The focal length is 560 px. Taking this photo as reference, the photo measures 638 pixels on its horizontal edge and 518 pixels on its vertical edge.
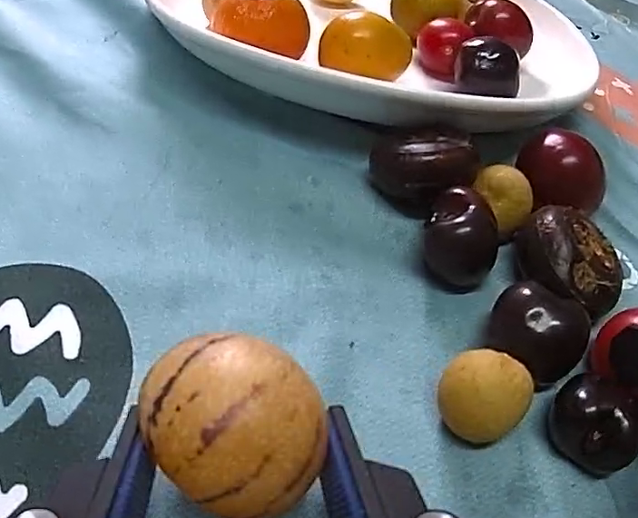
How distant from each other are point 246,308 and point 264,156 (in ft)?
0.243

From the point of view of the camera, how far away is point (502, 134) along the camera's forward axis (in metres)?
0.248

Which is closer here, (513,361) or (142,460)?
(142,460)

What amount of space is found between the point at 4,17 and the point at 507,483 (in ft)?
1.136

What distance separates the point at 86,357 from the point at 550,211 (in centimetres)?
15.8

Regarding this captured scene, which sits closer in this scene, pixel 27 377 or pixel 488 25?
pixel 27 377

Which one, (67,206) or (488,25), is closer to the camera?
(67,206)

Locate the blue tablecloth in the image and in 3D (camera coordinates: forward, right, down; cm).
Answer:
(14, 156), at (19.8, -12.1, -4.3)

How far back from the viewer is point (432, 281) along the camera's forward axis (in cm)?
18.8

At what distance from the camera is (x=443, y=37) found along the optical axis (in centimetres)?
25.7

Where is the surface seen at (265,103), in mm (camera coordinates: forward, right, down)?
(244, -23, -70)

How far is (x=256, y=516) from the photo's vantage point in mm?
98

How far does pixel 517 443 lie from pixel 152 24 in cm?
27.0

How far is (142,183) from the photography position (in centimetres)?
19.8

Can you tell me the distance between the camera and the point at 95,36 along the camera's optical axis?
0.270 metres

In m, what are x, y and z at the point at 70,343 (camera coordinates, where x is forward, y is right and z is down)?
(0.148, -0.071, 0.024)

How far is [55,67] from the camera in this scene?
24.1cm

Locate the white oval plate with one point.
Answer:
[552, 89]

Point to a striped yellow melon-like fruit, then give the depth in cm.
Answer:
(232, 427), 9.4 cm

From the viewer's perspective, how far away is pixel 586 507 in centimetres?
13.9
